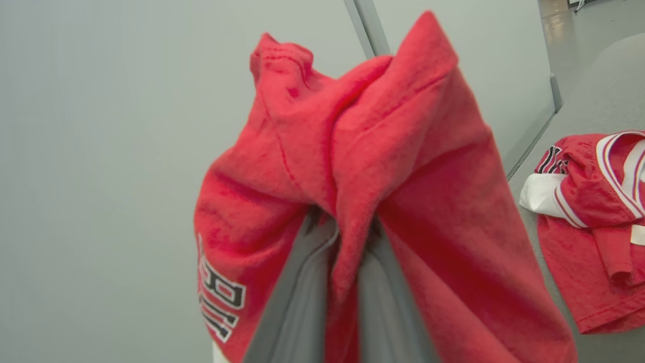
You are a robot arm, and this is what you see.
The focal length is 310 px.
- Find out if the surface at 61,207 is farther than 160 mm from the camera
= yes
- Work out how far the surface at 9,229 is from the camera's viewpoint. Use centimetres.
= 34.6
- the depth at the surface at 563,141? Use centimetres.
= 45.3
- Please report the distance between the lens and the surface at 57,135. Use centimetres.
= 36.4
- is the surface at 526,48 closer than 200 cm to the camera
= yes
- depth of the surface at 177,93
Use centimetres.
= 43.9
